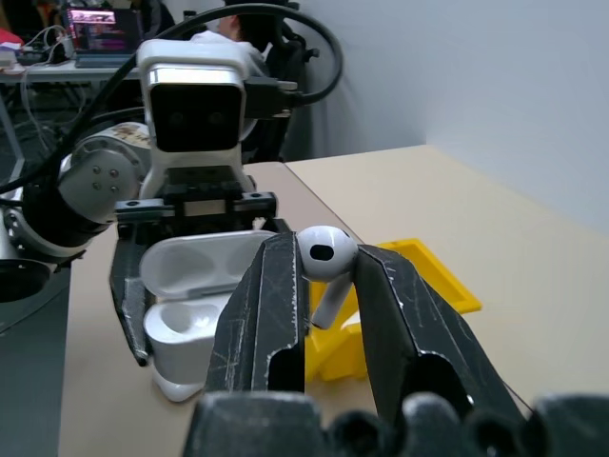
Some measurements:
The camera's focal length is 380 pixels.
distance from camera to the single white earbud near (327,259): 10 centimetres
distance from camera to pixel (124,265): 15 centimetres
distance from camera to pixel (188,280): 14 centimetres
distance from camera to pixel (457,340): 6 centimetres
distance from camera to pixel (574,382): 37 centimetres
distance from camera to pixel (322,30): 22 centimetres
